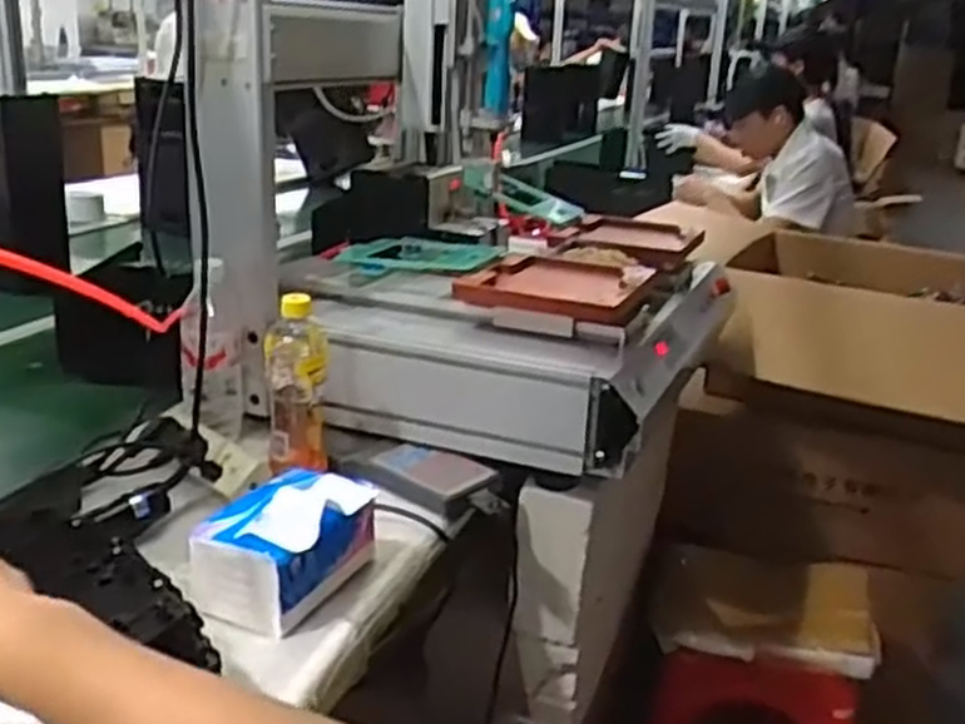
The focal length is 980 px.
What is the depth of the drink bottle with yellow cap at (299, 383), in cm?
108.5
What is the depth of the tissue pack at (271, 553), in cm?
91.0
